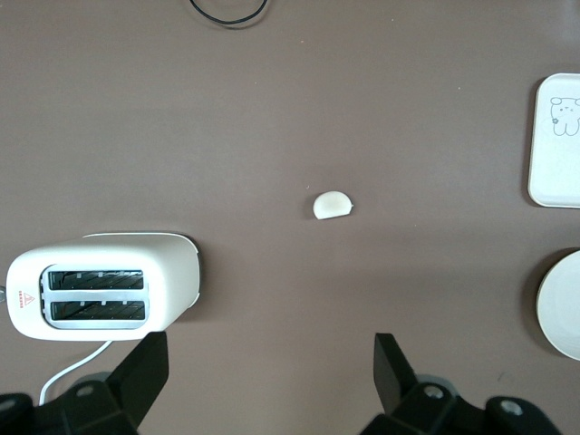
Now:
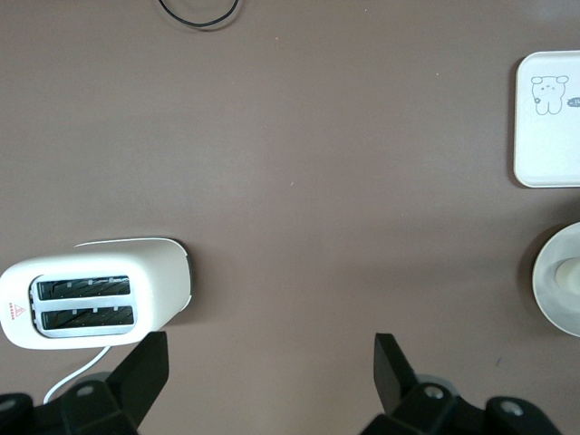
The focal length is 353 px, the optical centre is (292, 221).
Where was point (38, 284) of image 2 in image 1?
[49, 273]
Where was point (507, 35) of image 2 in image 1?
[530, 55]
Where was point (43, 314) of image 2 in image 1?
[52, 303]
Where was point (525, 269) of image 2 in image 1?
[530, 289]
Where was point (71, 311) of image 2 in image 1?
[79, 302]
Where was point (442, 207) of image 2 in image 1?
[455, 220]
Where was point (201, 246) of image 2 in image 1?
[212, 244]
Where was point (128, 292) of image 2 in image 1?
[140, 286]
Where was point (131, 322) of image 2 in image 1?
[143, 317]
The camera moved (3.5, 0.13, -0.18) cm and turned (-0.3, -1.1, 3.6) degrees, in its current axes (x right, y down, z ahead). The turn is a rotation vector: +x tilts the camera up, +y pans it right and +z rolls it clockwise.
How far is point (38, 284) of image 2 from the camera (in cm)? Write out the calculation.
Same point in image 1: (49, 273)
Lens distortion: small
Without the rotation = (49, 273) rotated by (0.3, 1.1, -3.6) degrees = (63, 285)
Parallax in x = 63 - 38 = 25 px
Pixels from centre = 63 - 292 = -229 px
Depth = (focal length · move right - pixels from centre · move ahead) / parallax = (353 · 3.5 - (-229) · (-0.18)) / 25 = (1235.5 - 41.22) / 25 = 1194.28 / 25 = 47.8 cm
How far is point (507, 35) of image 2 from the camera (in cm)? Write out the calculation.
Same point in image 1: (530, 55)
Lens distortion: small
Without the rotation = (530, 55) rotated by (0.3, 1.1, -3.6) degrees = (529, 35)
Parallax in x = 529 - 507 = 22 px
Pixels from centre = 529 - 292 = 237 px
Depth = (focal length · move right - pixels from centre · move ahead) / parallax = (353 · 3.5 - 237 · (-0.18)) / 22 = (1235.5 - (-42.66)) / 22 = 1278.16 / 22 = 58.1 cm
